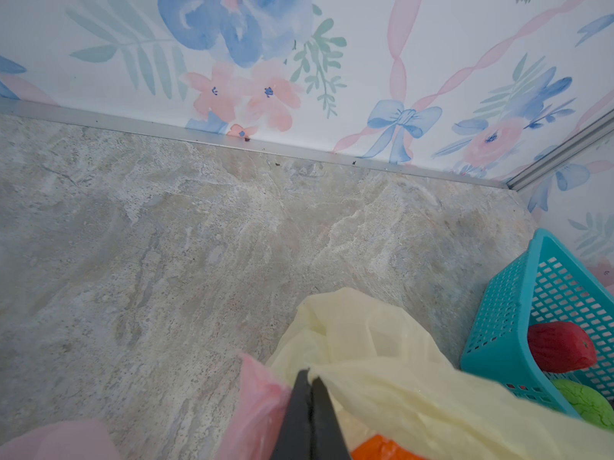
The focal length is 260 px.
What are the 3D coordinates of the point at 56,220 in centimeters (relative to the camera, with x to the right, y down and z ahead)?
(-21.3, -0.7, 22.2)

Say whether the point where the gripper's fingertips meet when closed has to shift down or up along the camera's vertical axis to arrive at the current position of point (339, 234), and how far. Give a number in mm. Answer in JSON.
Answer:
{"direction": "up", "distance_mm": 46}

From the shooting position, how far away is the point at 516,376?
0.816 ft

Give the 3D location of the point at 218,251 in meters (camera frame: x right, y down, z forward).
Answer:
(-0.091, 0.021, 0.267)

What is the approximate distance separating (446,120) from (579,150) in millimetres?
419

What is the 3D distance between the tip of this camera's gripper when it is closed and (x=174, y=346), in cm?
16.7

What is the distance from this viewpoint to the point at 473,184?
58.3 cm

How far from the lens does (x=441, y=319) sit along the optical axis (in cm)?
35.0

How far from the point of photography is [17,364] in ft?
0.569

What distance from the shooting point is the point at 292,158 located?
377 mm

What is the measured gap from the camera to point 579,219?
0.613 metres

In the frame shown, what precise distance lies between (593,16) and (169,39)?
0.563m

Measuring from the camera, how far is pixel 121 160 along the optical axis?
0.272 meters

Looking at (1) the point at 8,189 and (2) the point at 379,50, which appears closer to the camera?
(1) the point at 8,189

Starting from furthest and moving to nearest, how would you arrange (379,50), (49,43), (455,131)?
(455,131) → (379,50) → (49,43)

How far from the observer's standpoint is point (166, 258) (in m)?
0.243

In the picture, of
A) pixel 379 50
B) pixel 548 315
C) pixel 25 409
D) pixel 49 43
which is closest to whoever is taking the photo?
pixel 25 409

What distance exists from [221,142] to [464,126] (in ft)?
1.450

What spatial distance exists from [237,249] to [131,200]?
4.35 inches

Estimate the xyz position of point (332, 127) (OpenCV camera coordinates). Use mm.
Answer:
(41, -151, 410)

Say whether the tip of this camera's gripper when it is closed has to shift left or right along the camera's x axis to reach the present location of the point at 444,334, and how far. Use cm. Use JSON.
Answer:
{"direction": "right", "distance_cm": 18.3}

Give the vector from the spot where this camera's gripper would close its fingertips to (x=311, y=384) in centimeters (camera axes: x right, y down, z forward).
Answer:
(0.0, -0.4, -1.1)

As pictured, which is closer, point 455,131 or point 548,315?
point 548,315

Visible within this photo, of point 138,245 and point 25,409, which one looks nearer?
point 25,409

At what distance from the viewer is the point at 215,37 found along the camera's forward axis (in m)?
0.274

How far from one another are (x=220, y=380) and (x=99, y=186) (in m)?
0.204

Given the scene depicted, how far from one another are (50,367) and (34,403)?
0.80 inches
